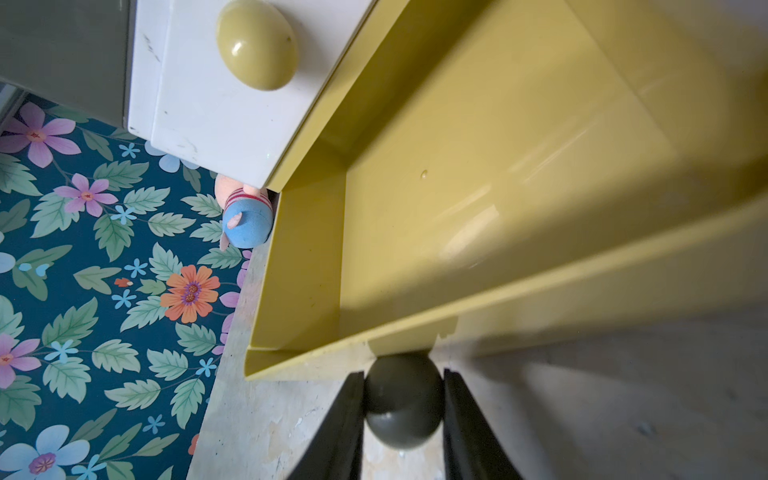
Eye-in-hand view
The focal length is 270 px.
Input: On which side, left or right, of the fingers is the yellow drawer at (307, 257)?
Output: left
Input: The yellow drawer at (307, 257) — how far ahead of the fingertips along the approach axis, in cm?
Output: approximately 10.0cm
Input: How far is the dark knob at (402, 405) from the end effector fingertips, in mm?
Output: approximately 15mm
